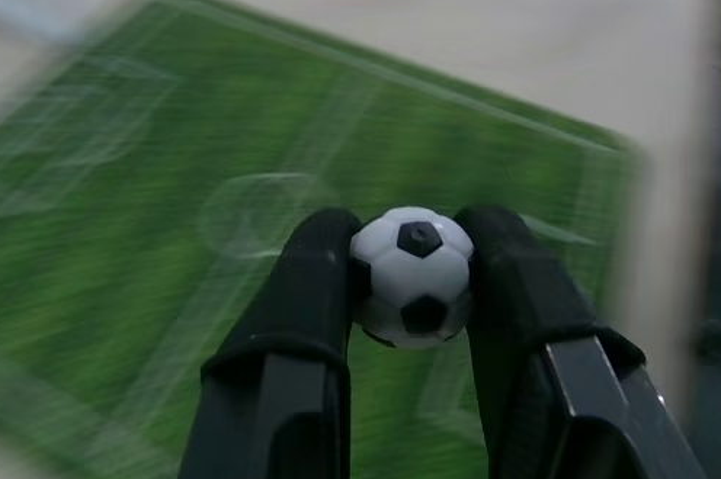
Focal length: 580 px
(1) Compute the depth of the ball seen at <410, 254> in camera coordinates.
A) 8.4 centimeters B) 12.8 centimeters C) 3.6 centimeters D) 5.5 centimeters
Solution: A)
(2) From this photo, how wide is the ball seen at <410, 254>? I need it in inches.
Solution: 0.6 inches.
